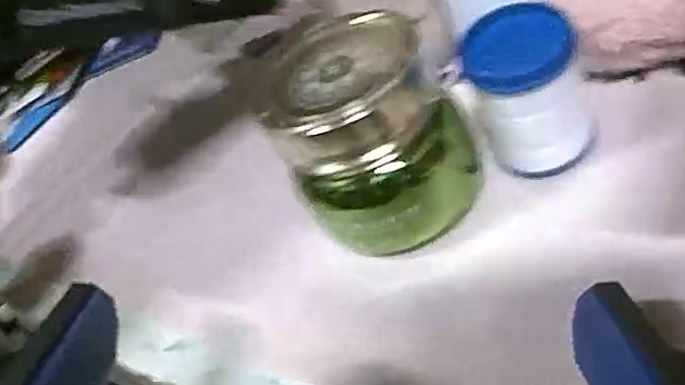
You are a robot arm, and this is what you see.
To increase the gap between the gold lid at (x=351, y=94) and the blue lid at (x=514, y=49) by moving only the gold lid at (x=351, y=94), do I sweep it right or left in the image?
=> left
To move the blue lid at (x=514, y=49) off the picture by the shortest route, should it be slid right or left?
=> right
